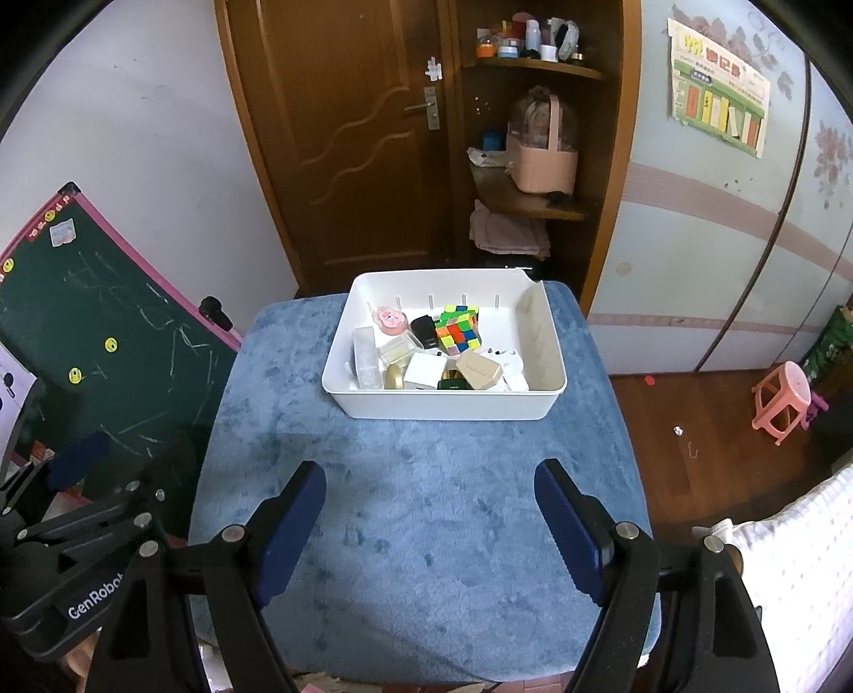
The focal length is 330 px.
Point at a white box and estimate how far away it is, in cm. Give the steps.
Pixel: (424, 371)
Endpoints: (406, 369), (441, 375)
Size in the image = √((441 - 406)² + (375 - 369)²) = 36 px
Physical size ≈ 5.1 cm
Depth = focal length · physical size / size in the image = 330 · 5.1 / 36 = 46.7 cm
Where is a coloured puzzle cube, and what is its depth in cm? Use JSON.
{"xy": [458, 329], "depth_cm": 48.0}
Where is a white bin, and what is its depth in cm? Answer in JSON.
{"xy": [443, 410], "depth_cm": 42.0}
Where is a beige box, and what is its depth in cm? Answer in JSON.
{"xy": [480, 371], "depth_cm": 42.7}
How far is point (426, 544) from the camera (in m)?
0.355
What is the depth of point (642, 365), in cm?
117.7
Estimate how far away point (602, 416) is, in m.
0.430
